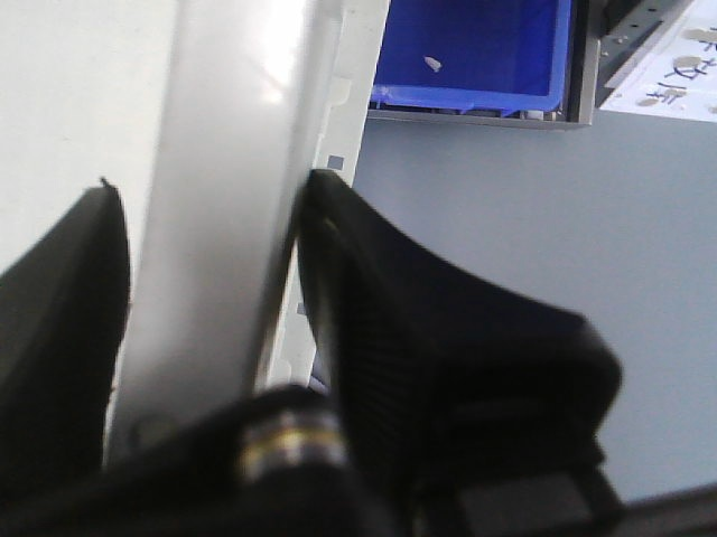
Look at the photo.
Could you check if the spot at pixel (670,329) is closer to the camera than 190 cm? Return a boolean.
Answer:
true
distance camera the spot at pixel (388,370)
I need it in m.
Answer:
0.071 m
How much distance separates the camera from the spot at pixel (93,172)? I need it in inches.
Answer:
13.3 in
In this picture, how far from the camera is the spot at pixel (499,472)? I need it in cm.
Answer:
6.1 cm
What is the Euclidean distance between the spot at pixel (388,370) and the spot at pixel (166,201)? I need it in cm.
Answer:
4.7 cm
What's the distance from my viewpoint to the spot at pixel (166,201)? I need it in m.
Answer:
0.092 m
